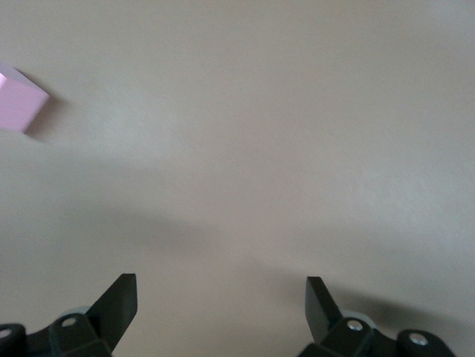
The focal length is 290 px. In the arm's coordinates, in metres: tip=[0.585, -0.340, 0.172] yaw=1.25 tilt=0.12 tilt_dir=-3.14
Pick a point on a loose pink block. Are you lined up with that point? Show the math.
Loose pink block: at (18, 105)
Spot straight below the gripper: (237, 238)
Error right in the image: about -0.250 m
Error up in the image: about 0.159 m
Image right, in the arm's axes = (cos(yaw), sin(yaw)) = (cos(1.25), sin(1.25)) = (0.315, 0.949)
Image up, in the arm's axes = (-sin(yaw), cos(yaw)) = (-0.949, 0.315)
Move = error right * image right + error up * image up = -0.250 * (0.315, 0.949) + 0.159 * (-0.949, 0.315) = (-0.230, -0.187) m
Goal = tip + move = (0.585, -0.340) + (-0.230, -0.187) = (0.355, -0.527) m
Distance to move = sqrt((-0.230)^2 + (-0.187)^2) = 0.296 m
Lined up (within 0.02 m)? 0.296 >= 0.02, so no
